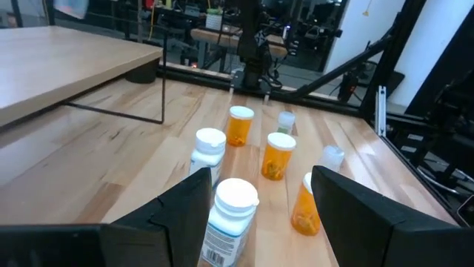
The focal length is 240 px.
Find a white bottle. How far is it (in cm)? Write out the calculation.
Pixel: (209, 149)
Opposite edges: (192, 152), (221, 158)
Size in pixels = sqrt((221 - 192)^2 + (158 - 152)^2) = 30 px
Physical size: about 3.8 cm
Depth = focal length * physical size / size in pixels = 240 * 3.8 / 30 = 30.4 cm
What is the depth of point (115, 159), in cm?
36.2
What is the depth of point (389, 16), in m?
3.48
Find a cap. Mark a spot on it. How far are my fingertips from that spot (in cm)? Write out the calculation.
Where the fingertips would meet: at (261, 177), depth: about 11.0 cm
Cap: at (241, 112), depth: about 44.0 cm
Forward = object depth - fingertip depth = 44.0 - 11.0 = 33.0 cm
Right of the fingertips: about -0.7 cm
Down from the fingertips: about -6.2 cm
Straight-line distance = sqrt(forward^2 + right^2 + down^2) = sqrt(33.0^2 + (-0.7)^2 + (-6.2)^2) = 33.6 cm
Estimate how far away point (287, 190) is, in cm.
37.3
